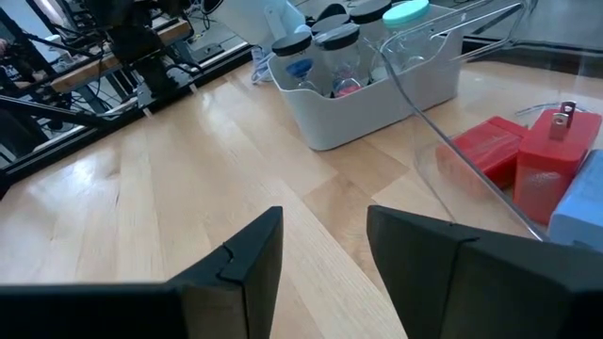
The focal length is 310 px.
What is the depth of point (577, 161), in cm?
15.9
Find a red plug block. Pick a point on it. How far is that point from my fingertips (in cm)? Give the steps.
Where the fingertips would meet: at (330, 221), depth ≈ 10.9 cm
Red plug block: at (558, 141), depth ≈ 17.1 cm
Forward = object depth - fingertip depth = 17.1 - 10.9 = 6.2 cm
Right of the fingertips ≈ 13.5 cm
Down from the fingertips ≈ -3.4 cm
Straight-line distance = sqrt(forward^2 + right^2 + down^2) = sqrt(6.2^2 + 13.5^2 + (-3.4)^2) = 15.2 cm
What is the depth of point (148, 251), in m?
0.309
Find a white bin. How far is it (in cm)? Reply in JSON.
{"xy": [340, 119], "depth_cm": 31.3}
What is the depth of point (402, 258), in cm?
8.0
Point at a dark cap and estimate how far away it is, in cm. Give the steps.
Pixel: (294, 43)
Opposite edges: (272, 51), (311, 38)
Apparent size = sqrt((311 - 272)^2 + (51 - 38)^2) = 41 px
Actual size ≈ 4.4 cm
Depth = focal length * actual size / apparent size = 310 * 4.4 / 41 = 33.3 cm
